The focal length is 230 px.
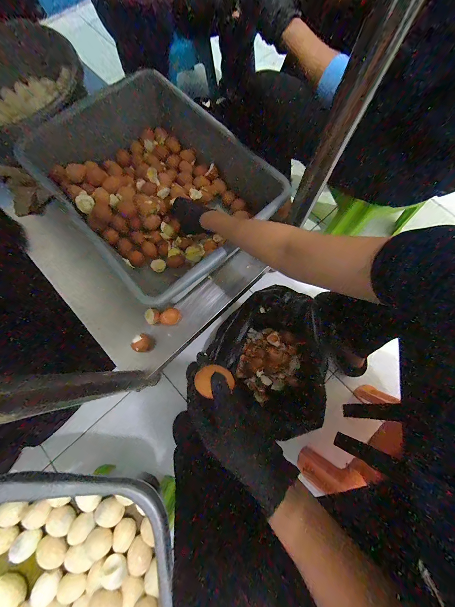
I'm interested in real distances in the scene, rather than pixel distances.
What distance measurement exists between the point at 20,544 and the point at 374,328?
0.835 m

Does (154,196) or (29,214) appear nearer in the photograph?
(154,196)

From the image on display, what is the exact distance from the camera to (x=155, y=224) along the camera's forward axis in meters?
0.644

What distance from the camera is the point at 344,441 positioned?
51.8 centimetres

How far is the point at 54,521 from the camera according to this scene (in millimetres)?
428

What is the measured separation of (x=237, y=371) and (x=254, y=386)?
6.1 cm

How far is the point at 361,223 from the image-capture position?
3.161 ft

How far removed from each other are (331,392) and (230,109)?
2.821ft

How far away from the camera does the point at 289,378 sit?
2.200 ft

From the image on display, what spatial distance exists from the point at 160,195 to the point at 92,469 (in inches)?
32.50

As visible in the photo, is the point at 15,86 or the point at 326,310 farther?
the point at 15,86

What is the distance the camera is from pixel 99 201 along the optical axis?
601mm

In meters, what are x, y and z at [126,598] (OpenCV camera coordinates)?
(-0.168, 0.492, 0.389)

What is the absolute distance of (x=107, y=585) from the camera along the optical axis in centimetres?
37.8

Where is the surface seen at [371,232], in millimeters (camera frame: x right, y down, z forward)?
(604, -299, 976)

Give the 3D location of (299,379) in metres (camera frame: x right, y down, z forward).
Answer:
(0.205, 0.217, 0.665)

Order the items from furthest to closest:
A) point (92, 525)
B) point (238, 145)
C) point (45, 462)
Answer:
point (45, 462), point (238, 145), point (92, 525)

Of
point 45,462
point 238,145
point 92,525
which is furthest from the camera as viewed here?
point 45,462

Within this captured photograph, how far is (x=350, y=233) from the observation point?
40.46 inches

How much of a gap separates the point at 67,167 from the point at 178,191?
11.65 inches

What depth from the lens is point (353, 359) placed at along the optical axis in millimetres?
618

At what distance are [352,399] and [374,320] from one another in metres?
0.287
